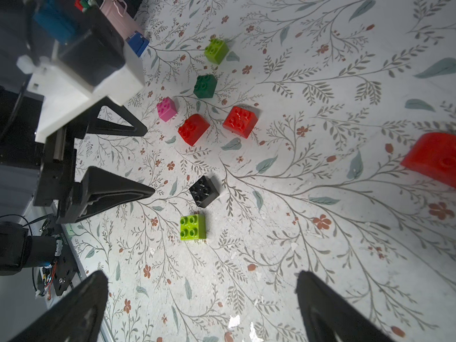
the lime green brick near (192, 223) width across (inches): 1.5
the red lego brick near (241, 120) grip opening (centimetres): 4.2
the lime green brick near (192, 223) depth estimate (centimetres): 27.7
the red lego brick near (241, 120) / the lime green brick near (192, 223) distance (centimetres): 15.5
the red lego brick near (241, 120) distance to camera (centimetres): 28.6
